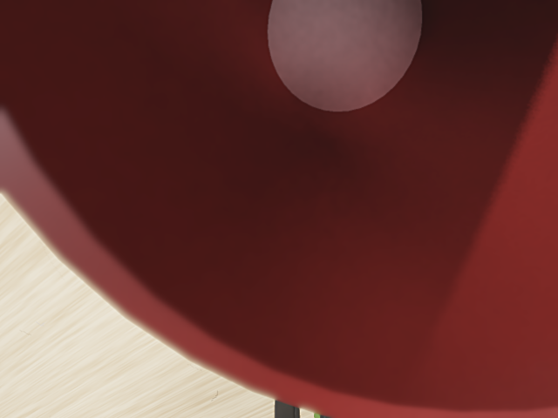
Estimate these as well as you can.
shift to point the jaws at the spot at column 379, row 31 (centimeters; use signs: + is right and up) = [+1.7, +10.4]
the spot at column 59, row 316 horizontal side vs hand = left
the cup at column 304, row 189 side-to-side offset from the fingertips (centimeters; positive means right) = -0.5
the spot at column 22, row 331 sideways correction (centimeters; count right as positive) = -12.5
the spot at column 379, row 31 forward distance from tips along the approach axis (centimeters) = 1.5
the spot at column 22, row 331 approach depth from the fingertips (centimeters) = 1.9
